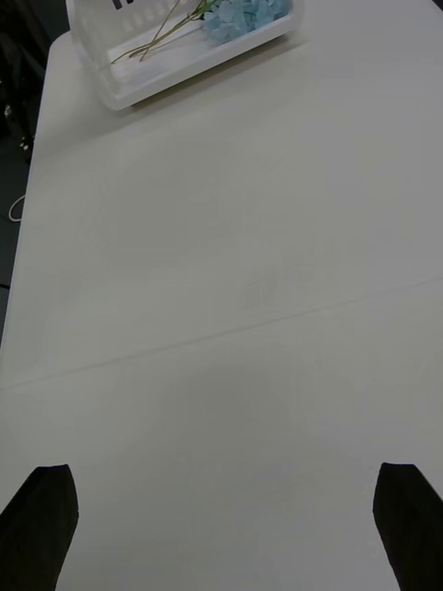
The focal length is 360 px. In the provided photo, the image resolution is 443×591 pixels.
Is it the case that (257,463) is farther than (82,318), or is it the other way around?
(82,318)

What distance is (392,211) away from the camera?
0.41 m

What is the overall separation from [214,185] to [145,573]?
0.45 m

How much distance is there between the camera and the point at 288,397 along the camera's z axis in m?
0.35

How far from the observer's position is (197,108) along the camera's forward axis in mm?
599

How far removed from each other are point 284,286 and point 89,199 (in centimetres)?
35.0

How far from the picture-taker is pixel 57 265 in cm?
52.1

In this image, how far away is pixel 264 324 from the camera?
0.39m

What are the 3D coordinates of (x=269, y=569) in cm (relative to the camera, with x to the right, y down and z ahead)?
(4.3, 22.4, 29.4)

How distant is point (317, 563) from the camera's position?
0.29 m

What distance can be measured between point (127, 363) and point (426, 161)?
0.43 metres

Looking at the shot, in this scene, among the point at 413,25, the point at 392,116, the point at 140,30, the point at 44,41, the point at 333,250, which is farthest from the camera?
the point at 44,41

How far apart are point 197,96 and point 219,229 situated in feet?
0.97

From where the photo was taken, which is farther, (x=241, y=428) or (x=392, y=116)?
(x=392, y=116)

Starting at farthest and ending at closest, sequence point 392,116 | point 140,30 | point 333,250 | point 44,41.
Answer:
point 44,41 → point 140,30 → point 392,116 → point 333,250

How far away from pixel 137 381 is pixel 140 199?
273 millimetres

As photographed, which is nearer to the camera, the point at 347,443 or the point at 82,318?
the point at 347,443

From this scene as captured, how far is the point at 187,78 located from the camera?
2.001ft

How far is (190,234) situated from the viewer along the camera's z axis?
47.9 centimetres

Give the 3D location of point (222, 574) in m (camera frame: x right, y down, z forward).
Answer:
(0.005, 0.234, 0.301)

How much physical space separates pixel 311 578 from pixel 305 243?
12.58 inches

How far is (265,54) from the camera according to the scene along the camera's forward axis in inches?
24.39

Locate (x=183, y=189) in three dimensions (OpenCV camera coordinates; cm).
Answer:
(-4.8, -15.4, 52.0)
